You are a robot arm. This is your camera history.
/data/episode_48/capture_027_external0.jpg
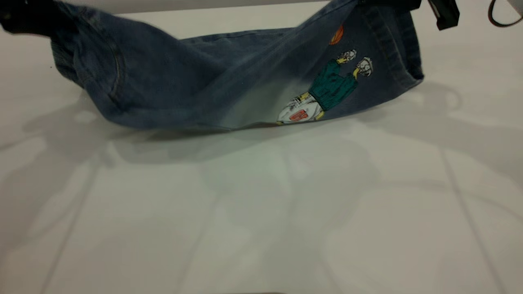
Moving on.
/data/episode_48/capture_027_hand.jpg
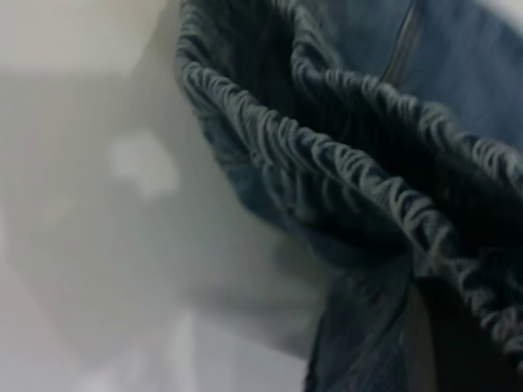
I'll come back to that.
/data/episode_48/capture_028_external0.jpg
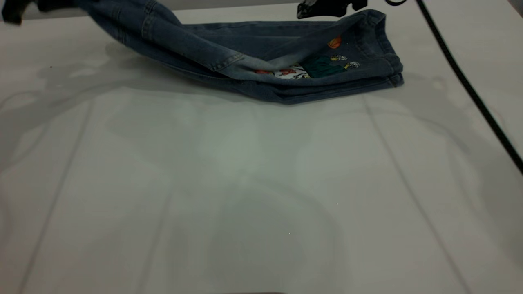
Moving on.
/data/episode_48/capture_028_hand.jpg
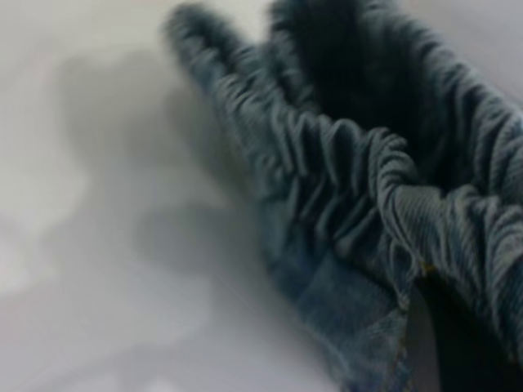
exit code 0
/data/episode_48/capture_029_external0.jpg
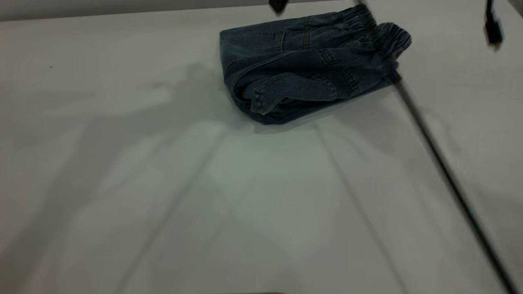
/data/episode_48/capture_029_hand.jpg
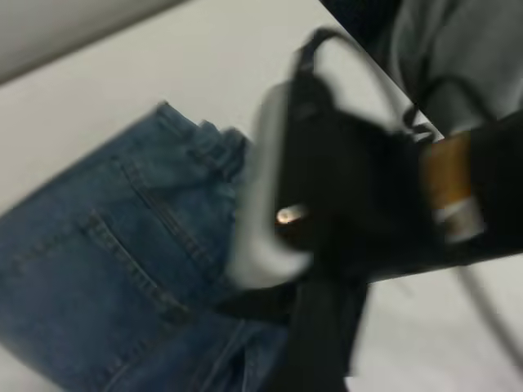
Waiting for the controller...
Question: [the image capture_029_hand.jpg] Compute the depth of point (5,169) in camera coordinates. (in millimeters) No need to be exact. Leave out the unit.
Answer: 365

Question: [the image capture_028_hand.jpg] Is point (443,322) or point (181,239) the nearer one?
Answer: point (443,322)

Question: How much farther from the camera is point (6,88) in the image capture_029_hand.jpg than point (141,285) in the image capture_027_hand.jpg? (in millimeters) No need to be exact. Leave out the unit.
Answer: 176

